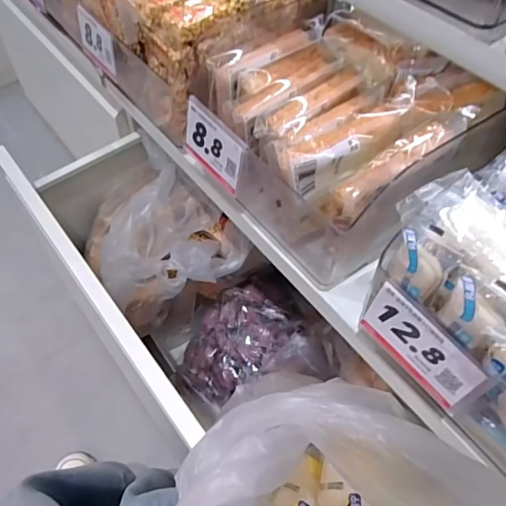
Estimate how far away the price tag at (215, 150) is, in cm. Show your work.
Edge pixels: (190, 96), (234, 194)
Real size ≈ 11.5 cm
Apparent size = √((234 − 190)² + (194 − 96)²) = 107 px
Focal length ≈ 460 px
Depth = focal length × real size ÷ apparent size = 460 × 11.5 ÷ 107 = 49.4 cm
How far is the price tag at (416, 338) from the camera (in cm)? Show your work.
Edge pixels: (377, 293), (479, 394)
Real size ≈ 11.4 cm
Apparent size = √((479 − 377)² + (394 − 293)²) = 144 px
Depth = focal length × real size ÷ apparent size = 460 × 11.4 ÷ 144 = 36.4 cm
